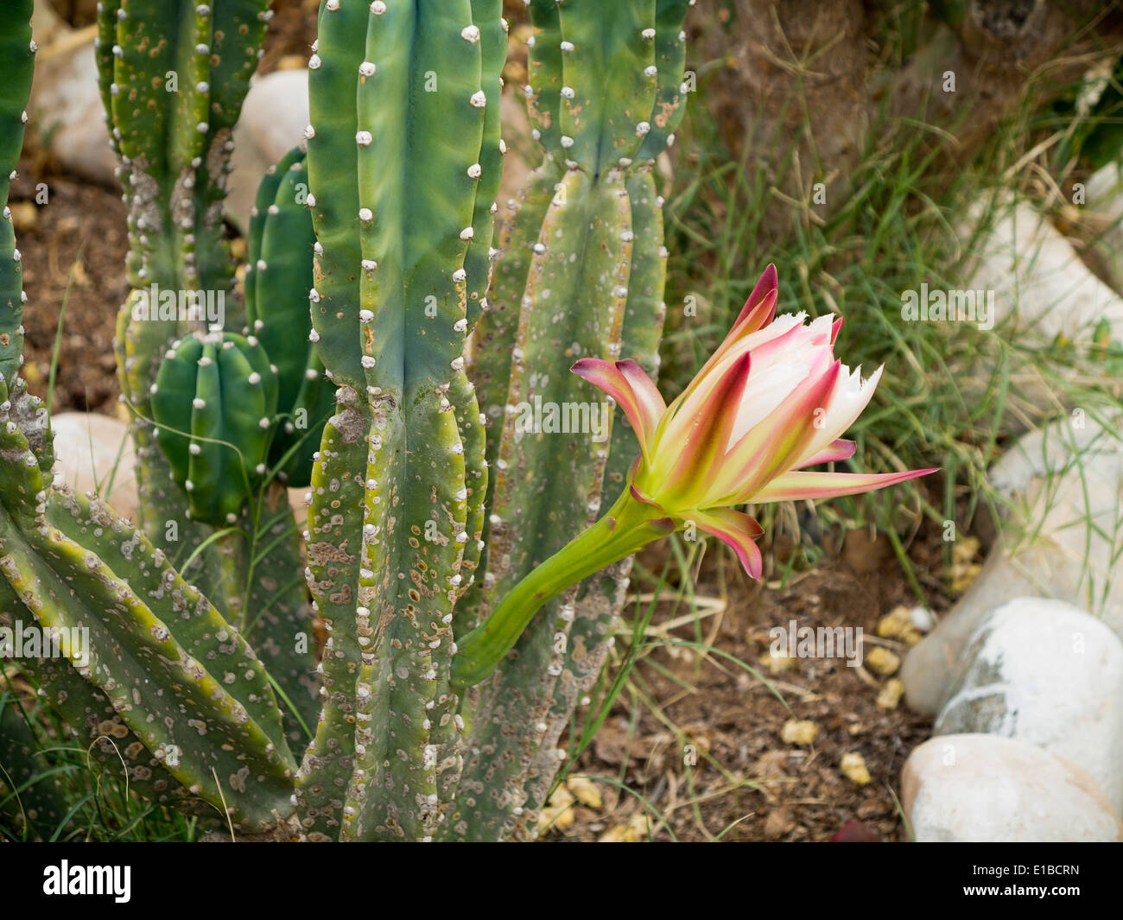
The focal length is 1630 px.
Distance of the cactus plant at pixel (214,419) from the lens?
(a) 0.66 m (b) 1.19 m
a
Can you tell how far the cactus flower is from the camera?
(a) 1.62 m (b) 0.91 m (c) 0.52 m (d) 0.29 m
c
What's the depth of the spot at (612,280) in this frame?
(a) 1.27 m (b) 0.64 m (c) 0.32 m (d) 2.55 m
b
Work out how far the spot at (866,259) is from the camera's viewpoint.
(a) 1.76 m (b) 0.94 m (c) 0.50 m (d) 0.27 m
b
In the actual world, the cactus flower at pixel (710,453) is how far from the cactus plant at pixel (214,419)?
(a) 0.24 m (b) 0.15 m
a
